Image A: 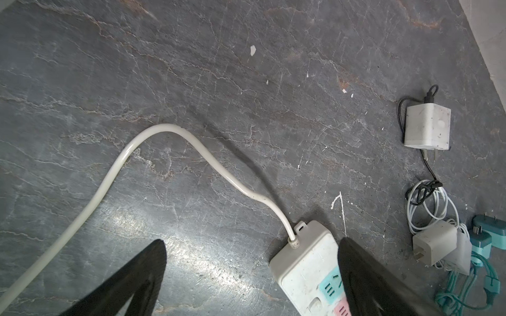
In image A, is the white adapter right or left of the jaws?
right
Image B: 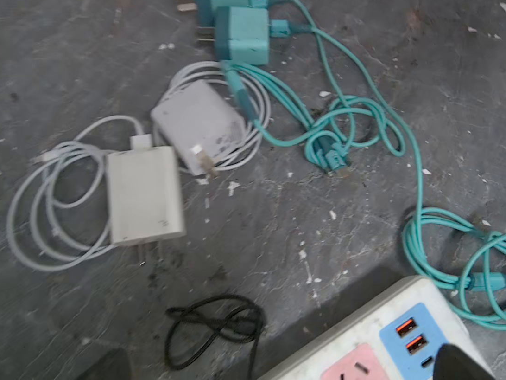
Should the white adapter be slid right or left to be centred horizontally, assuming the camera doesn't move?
right
